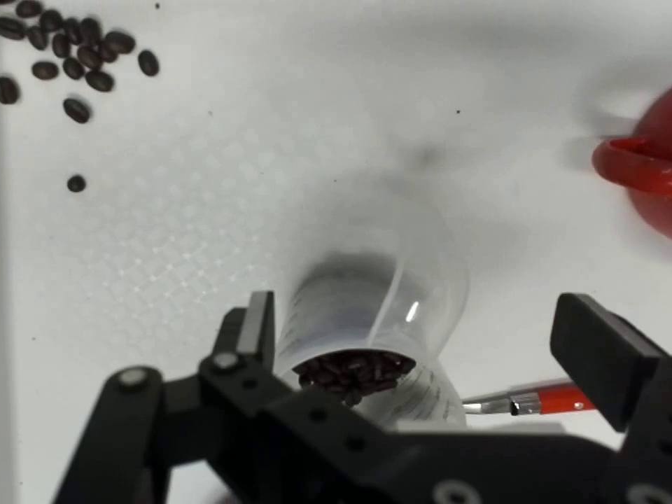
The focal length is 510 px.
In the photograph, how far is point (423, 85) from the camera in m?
0.234

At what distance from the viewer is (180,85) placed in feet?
0.760

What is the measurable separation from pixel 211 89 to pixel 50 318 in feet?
0.512

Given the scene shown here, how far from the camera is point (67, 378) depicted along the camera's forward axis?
0.292 meters

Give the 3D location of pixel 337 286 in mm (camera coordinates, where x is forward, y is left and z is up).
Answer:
(256, -1, -17)

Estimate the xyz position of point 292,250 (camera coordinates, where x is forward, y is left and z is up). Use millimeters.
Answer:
(264, 23, 1)

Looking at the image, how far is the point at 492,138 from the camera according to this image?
24.5cm

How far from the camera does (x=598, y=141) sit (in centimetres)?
24.7

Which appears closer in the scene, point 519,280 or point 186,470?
point 519,280

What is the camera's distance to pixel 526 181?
0.254 meters

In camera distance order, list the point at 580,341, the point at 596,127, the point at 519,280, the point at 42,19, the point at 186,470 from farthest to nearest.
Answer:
the point at 186,470 > the point at 519,280 > the point at 596,127 > the point at 42,19 > the point at 580,341

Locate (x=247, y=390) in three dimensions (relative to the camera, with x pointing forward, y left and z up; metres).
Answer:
(0.106, 0.018, -0.029)

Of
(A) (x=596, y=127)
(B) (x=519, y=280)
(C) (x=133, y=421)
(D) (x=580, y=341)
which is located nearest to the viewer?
(C) (x=133, y=421)

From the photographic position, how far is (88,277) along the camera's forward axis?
26.8cm

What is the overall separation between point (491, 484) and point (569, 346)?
0.080m

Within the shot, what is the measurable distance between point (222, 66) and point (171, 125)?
0.121 feet

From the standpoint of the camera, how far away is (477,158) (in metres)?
0.248

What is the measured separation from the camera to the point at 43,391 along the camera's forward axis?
295mm

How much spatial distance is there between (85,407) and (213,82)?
0.677 feet

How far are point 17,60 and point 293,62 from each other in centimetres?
12.4

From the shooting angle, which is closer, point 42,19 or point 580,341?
point 580,341

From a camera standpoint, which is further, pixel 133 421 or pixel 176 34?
pixel 176 34

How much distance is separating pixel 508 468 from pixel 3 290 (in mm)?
273
